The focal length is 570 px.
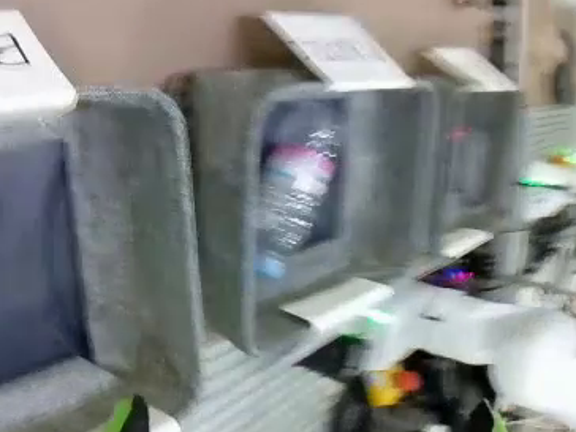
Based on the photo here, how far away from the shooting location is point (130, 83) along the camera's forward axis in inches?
16.57

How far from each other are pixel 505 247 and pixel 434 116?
151.9 cm

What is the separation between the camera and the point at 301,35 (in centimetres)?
48.2

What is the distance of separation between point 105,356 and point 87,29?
246mm

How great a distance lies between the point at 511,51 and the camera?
1.711 m

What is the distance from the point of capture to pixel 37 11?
0.347 metres

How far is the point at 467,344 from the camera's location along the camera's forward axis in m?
0.878

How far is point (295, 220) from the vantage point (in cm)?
54.1

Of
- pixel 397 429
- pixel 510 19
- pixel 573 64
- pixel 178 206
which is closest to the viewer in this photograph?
pixel 178 206

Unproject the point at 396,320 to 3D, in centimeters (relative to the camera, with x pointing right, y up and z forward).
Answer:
(18.3, -17.3, 93.9)

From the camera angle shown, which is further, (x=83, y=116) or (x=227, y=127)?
(x=227, y=127)

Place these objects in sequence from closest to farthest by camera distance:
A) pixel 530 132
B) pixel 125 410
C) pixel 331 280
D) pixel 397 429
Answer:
pixel 125 410, pixel 331 280, pixel 397 429, pixel 530 132

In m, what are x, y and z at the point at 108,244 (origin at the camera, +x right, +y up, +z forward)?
(-0.131, -0.019, 0.404)

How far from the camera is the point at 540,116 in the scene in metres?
1.942

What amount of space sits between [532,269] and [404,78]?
1835 millimetres

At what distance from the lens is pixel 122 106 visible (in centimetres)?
36.6

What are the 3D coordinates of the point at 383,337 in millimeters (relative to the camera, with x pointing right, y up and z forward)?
(163, -204, 948)

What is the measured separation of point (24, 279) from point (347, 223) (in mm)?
398

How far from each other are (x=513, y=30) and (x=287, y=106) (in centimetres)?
142.8

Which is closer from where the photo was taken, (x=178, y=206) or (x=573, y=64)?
(x=178, y=206)

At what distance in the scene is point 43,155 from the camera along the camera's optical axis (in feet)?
1.207

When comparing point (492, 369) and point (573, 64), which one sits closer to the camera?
point (492, 369)

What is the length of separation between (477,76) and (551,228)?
175.1 centimetres
